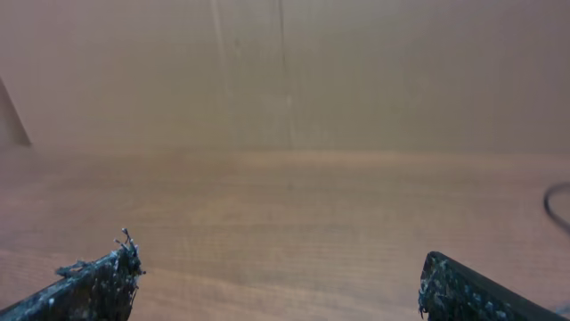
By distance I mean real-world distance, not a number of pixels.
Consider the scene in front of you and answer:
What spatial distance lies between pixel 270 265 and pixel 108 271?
0.943 ft

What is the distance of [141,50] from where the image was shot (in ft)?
2.163

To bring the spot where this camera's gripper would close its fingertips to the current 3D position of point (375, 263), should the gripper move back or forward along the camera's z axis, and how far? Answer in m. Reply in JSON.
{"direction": "forward", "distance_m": 0.237}

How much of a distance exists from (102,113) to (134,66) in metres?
0.182

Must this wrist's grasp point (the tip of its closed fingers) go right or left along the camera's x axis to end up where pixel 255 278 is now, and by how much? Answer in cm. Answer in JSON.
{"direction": "left", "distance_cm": 3.1}

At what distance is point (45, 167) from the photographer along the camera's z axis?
2.346ft

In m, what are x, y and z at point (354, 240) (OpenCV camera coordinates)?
(0.092, 0.104, 0.371)

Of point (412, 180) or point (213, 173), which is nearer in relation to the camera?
point (412, 180)

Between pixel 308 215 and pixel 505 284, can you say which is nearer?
pixel 505 284

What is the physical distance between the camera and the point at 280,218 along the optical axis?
0.428m

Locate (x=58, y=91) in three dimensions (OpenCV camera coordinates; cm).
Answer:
(-60.3, -18.2, 77.0)

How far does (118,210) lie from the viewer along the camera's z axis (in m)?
0.492

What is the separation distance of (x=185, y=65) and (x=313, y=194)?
0.415 m

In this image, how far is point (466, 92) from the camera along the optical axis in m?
0.526

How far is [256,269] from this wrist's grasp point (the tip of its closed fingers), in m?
0.266

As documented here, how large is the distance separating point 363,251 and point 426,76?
0.362m

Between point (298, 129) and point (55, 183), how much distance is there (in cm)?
54.1

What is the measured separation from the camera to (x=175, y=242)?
0.401 m

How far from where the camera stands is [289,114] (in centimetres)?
63.3

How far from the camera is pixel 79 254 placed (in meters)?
0.397

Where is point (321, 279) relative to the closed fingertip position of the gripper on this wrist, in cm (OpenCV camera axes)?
(4.3, 9.9, 22.5)

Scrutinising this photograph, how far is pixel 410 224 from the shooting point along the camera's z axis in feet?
1.270

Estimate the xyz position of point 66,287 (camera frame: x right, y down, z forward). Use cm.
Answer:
(-4.9, 2.9, 6.5)

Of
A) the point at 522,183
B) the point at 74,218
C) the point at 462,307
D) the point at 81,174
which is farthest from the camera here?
the point at 81,174

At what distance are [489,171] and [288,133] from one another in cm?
38.5

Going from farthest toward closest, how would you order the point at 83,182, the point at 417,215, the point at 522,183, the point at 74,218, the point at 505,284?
the point at 83,182 > the point at 74,218 > the point at 522,183 > the point at 417,215 > the point at 505,284

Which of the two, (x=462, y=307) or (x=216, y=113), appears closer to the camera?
(x=462, y=307)
